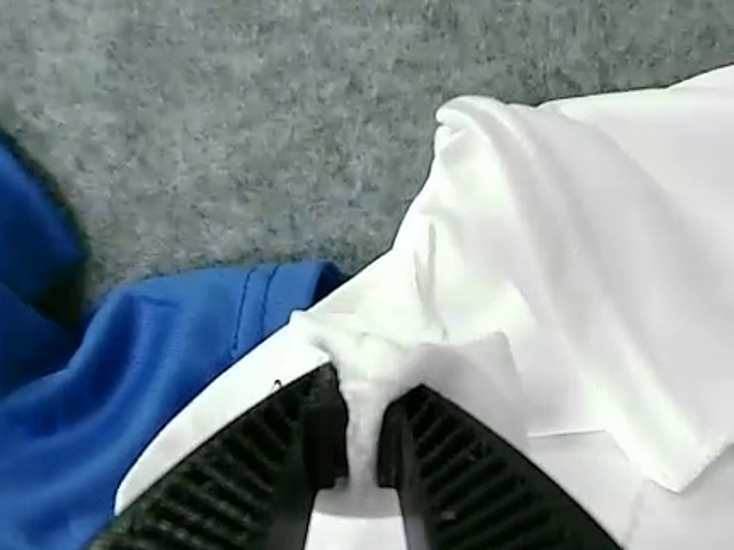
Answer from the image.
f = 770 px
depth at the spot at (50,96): 21 centimeters
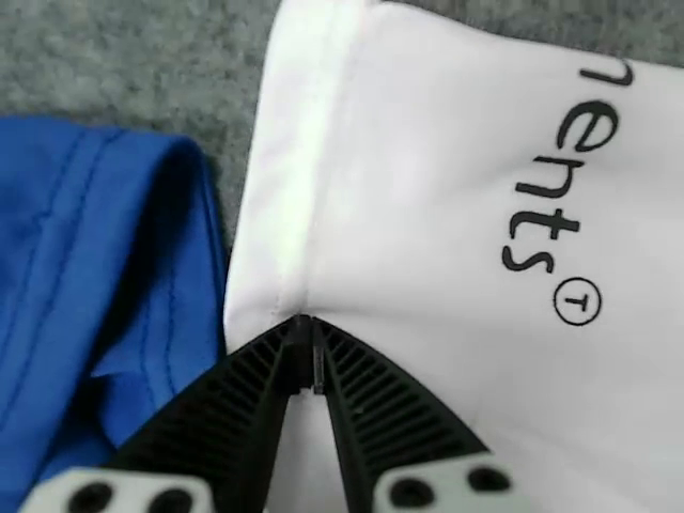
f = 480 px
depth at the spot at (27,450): 10 centimeters
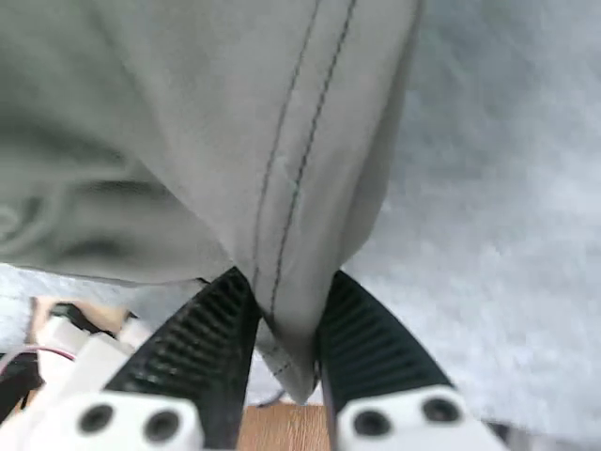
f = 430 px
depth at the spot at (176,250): 20 centimeters
